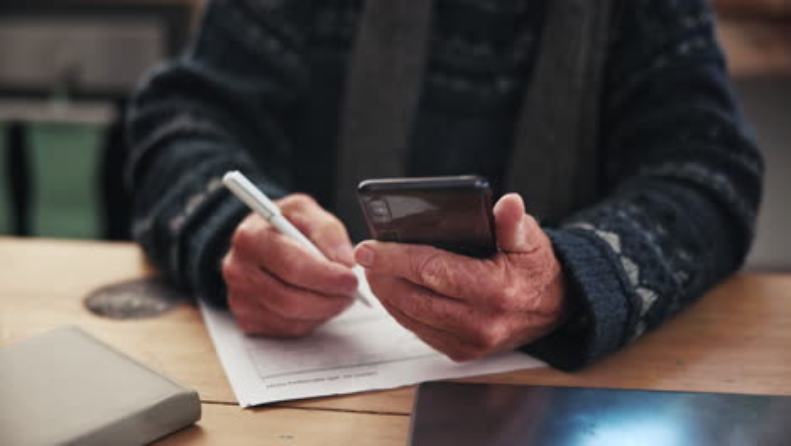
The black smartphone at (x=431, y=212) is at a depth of 71 cm.
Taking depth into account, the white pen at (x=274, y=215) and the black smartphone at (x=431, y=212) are 15 cm apart.
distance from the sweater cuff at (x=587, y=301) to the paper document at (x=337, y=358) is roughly 18 cm
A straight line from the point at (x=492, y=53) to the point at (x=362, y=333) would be 42 cm long.
